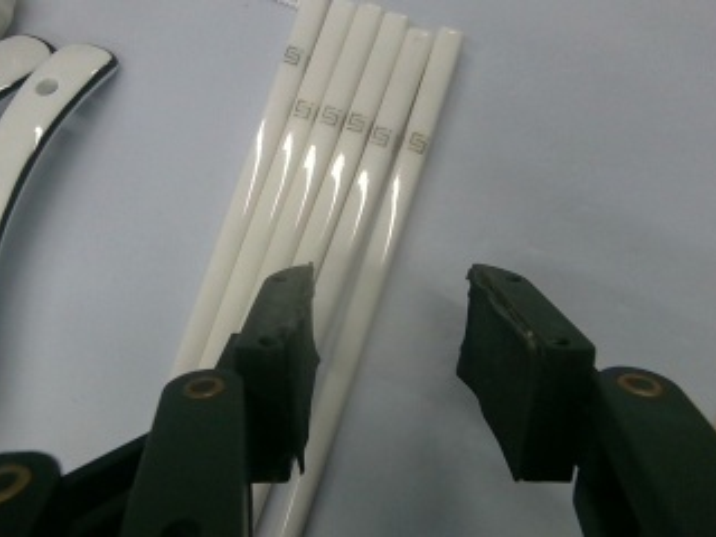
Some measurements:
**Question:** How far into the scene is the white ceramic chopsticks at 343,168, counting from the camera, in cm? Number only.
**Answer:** 12.7

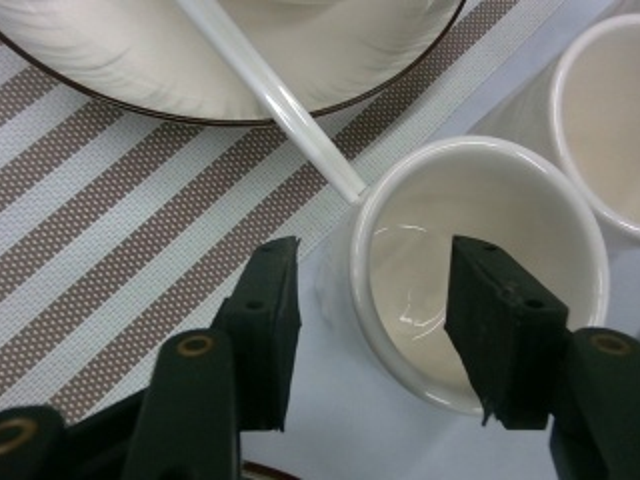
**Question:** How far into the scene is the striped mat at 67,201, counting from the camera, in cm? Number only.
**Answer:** 15.2

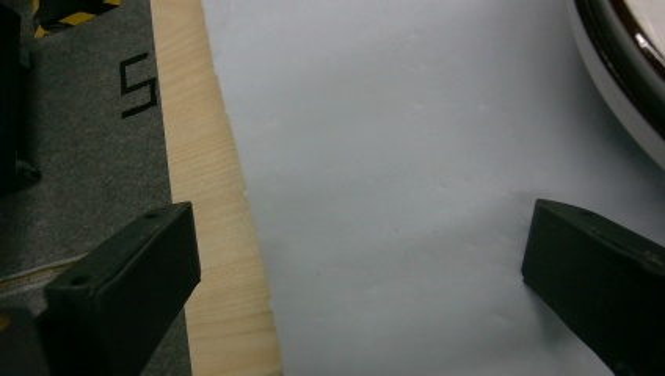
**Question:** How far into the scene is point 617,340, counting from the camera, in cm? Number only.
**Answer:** 6.2

